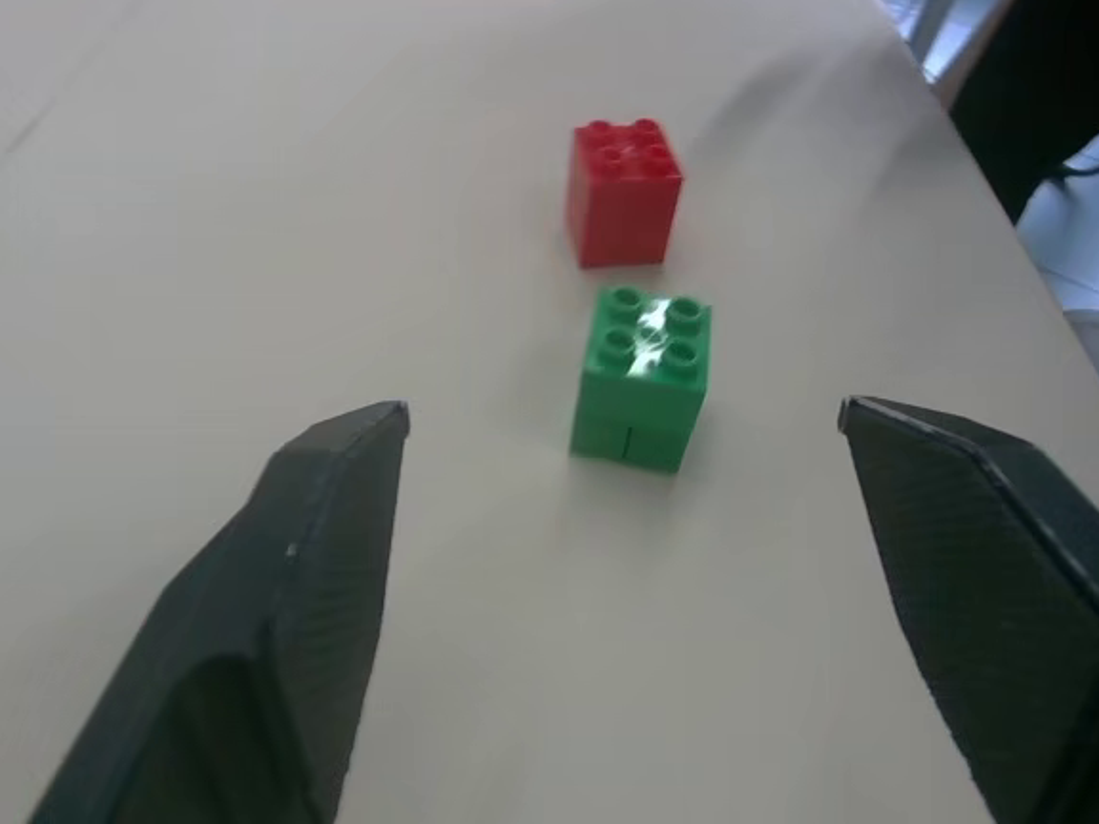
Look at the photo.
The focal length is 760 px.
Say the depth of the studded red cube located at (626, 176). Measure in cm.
22.8 cm
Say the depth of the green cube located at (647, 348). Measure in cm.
18.4 cm
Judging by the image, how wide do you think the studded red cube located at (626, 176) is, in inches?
1.4 in
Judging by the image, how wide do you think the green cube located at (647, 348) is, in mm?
28 mm
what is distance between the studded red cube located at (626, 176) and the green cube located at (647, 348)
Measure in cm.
6.9 cm
